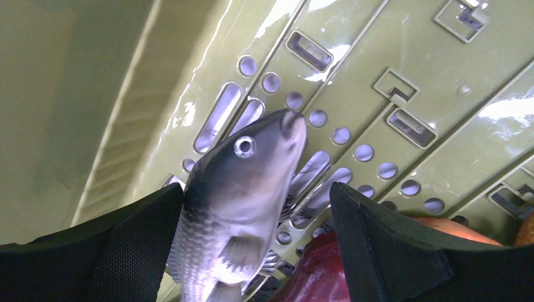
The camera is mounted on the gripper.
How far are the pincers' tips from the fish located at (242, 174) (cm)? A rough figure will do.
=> 3 cm
